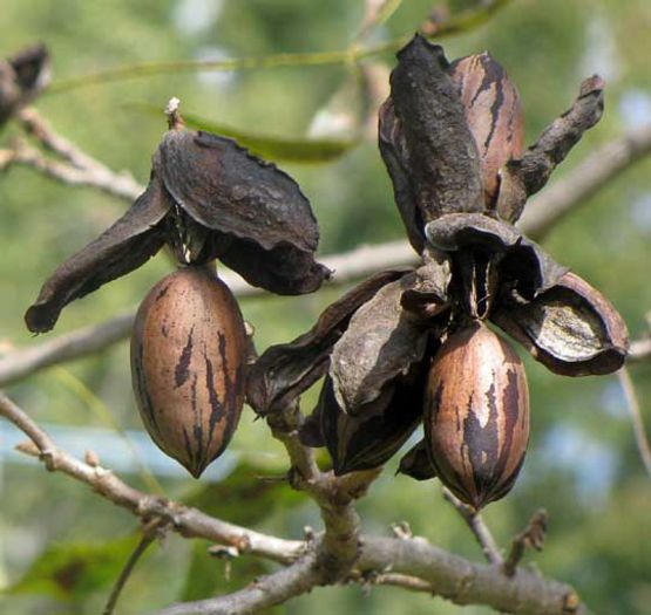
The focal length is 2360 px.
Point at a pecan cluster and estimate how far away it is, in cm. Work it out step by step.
Location: (387, 313)
Endpoints: (31, 327), (589, 285)
Size in the image = sqrt((589 - 31)**2 + (327 - 285)**2) = 560 px
Physical size ~ 9.9 cm
Depth = focal length * physical size / size in the image = 2360 * 9.9 / 560 = 41.7 cm
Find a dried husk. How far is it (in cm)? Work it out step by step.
Location: (199, 224)
Endpoints: (45, 282), (305, 198)
Size in the image = sqrt((305 - 45)**2 + (282 - 198)**2) = 273 px
Physical size ~ 4.9 cm
Depth = focal length * physical size / size in the image = 2360 * 4.9 / 273 = 42.4 cm
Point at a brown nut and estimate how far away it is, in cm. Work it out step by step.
Location: (190, 367)
Endpoints: (188, 268), (195, 477)
Size in the image = sqrt((195 - 188)**2 + (477 - 268)**2) = 209 px
Physical size ~ 3.7 cm
Depth = focal length * physical size / size in the image = 2360 * 3.7 / 209 = 41.8 cm
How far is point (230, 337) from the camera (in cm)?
41.6
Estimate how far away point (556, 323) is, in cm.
41.6
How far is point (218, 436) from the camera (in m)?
0.413
